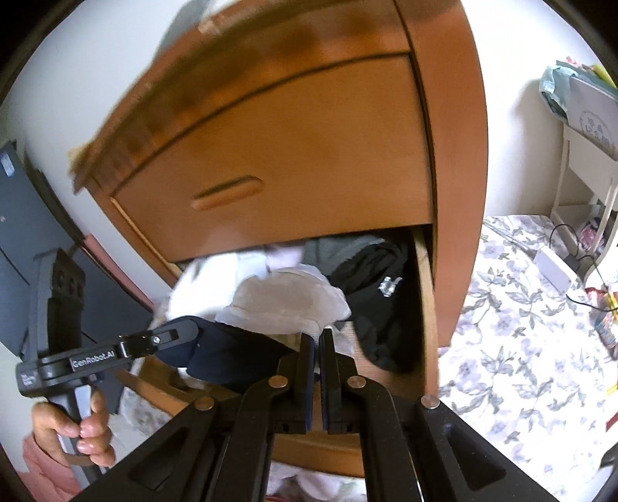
Q1. What depth would a depth sensor at the camera report for pixel [368, 157]?
A1. ~0.161 metres.

Q2. Depth estimate for the open drawer at [424, 309], please.
A2. ~0.186 metres.

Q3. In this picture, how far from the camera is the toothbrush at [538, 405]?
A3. Not in the image.

Q4. Distance from pixel [276, 131] to pixel [297, 449]?
A4. ~0.220 metres.

